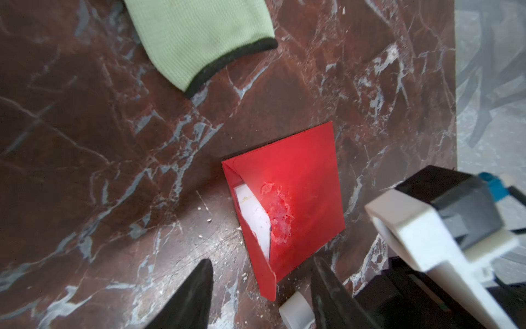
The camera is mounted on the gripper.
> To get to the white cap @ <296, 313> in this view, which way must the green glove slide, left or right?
right
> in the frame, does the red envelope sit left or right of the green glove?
right
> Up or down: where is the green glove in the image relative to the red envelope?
up
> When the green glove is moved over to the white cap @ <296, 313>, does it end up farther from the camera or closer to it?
farther
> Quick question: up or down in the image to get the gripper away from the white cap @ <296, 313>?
up
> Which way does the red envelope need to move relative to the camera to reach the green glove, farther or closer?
closer
